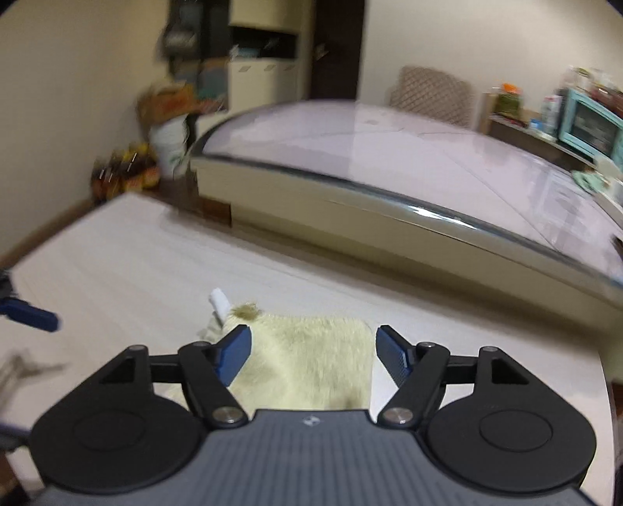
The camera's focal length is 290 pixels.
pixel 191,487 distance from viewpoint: 0.03 m
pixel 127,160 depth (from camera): 1.60 m
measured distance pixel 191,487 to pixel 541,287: 0.32 m
